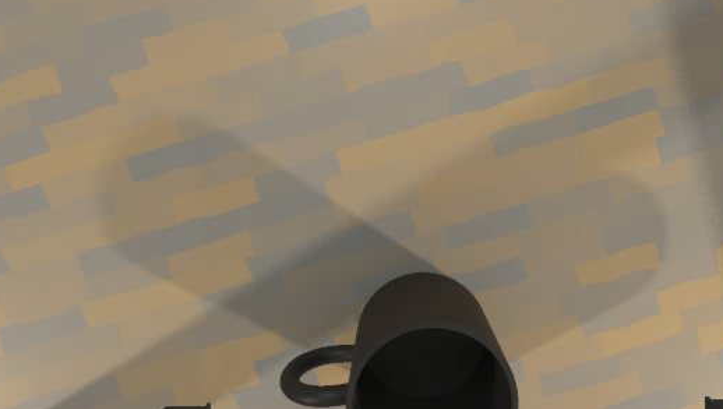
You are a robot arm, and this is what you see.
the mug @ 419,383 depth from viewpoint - 396 millimetres
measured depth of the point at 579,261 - 386 millimetres
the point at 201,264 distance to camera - 397 millimetres
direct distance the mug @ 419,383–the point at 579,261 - 122 millimetres
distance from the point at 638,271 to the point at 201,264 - 262 millimetres
